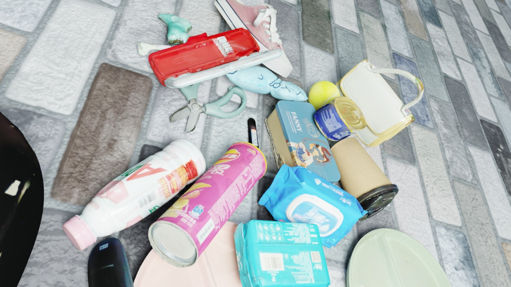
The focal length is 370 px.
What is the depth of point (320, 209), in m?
0.556
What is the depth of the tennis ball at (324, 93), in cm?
76.8
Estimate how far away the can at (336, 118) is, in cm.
70.3
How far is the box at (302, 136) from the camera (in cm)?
67.0
